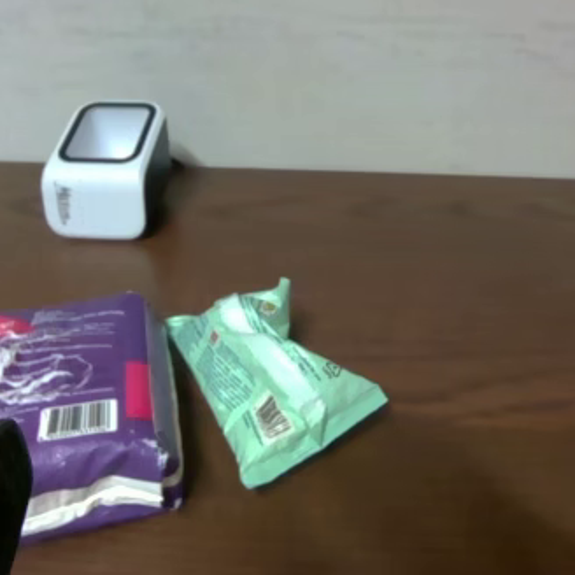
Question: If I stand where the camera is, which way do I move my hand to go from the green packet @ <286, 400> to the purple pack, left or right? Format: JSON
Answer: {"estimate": "left"}

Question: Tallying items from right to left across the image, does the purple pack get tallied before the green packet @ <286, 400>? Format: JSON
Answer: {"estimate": "no"}

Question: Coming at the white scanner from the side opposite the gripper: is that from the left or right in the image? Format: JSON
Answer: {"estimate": "left"}

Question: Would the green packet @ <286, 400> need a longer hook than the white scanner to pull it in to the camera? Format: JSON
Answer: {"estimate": "no"}

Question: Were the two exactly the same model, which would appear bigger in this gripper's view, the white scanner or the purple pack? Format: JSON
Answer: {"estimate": "the purple pack"}

